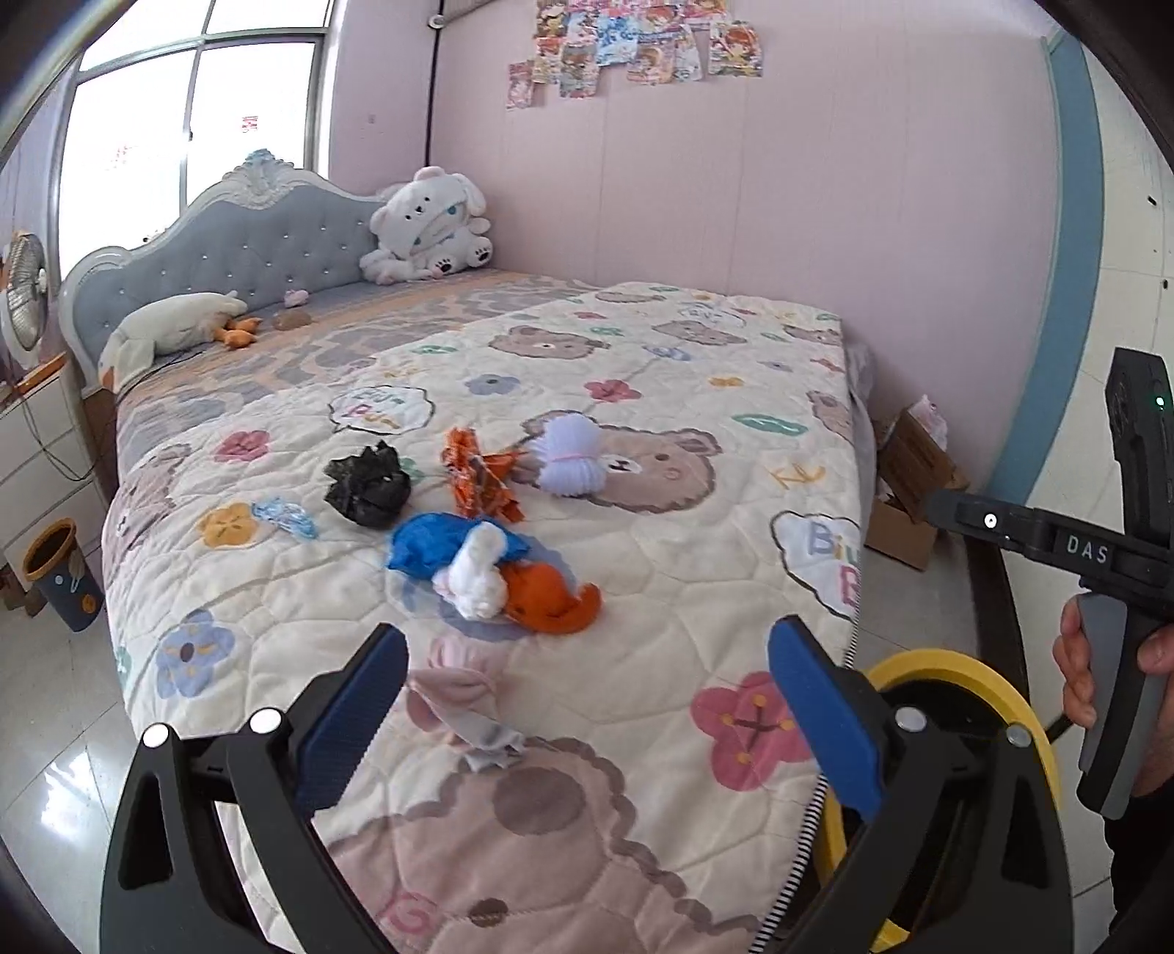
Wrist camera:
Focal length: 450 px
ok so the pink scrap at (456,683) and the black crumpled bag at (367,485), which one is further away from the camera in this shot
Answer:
That would be the black crumpled bag.
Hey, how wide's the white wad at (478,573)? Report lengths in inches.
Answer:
About 1.6 inches across.
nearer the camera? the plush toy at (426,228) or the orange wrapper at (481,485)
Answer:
The nearer one is the orange wrapper.
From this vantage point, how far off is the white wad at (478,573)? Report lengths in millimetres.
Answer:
Around 243 millimetres.
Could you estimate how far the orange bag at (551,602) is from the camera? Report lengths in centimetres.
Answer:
It's roughly 27.6 centimetres from the lens.
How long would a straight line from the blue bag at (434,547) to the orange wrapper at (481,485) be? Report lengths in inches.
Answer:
3.8 inches
